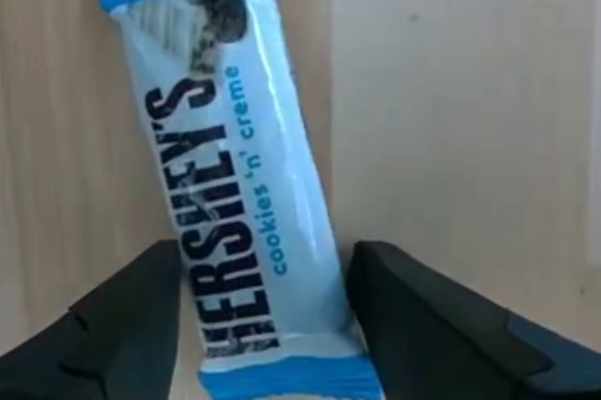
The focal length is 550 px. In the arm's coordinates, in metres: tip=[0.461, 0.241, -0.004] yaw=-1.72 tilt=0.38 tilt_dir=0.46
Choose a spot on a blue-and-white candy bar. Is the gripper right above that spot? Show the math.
Blue-and-white candy bar: pixel (227, 132)
Where the gripper would land: (284, 271)
Error right in the image ≈ -0.009 m
Error up in the image ≈ 0.027 m
Image right, in the arm's axes = (cos(yaw), sin(yaw)) = (cos(-1.72), sin(-1.72)) = (-0.149, -0.989)
Image up, in the arm's axes = (-sin(yaw), cos(yaw)) = (0.989, -0.149)
Move = error right × image right + error up × image up = -0.009 × (-0.149, -0.989) + 0.027 × (0.989, -0.149) = (0.028, 0.005) m
New position = tip + move = (0.461, 0.241) + (0.028, 0.005) = (0.489, 0.246) m
Distance to move = √(0.028² + 0.005²) = 0.028 m
Lined up (within 0.02 m)? 0.028 ≥ 0.02, so no
